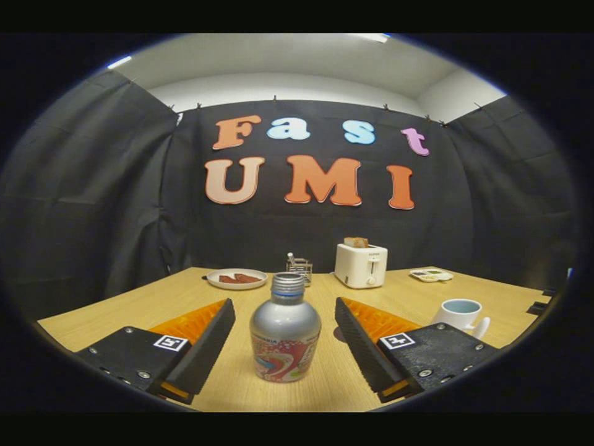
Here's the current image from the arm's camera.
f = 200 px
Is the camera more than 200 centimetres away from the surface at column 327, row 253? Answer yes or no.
No
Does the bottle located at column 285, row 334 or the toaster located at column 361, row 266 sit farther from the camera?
The toaster sits farther back.
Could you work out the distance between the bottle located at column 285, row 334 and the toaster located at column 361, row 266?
Around 45.8 centimetres.
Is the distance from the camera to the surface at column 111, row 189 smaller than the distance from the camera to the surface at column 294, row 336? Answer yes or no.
No
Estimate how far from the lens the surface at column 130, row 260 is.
Looks like 63.5 centimetres.
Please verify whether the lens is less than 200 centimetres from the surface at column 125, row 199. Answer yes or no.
Yes
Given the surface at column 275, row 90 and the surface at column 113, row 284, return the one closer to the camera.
The surface at column 113, row 284, by the look of it.
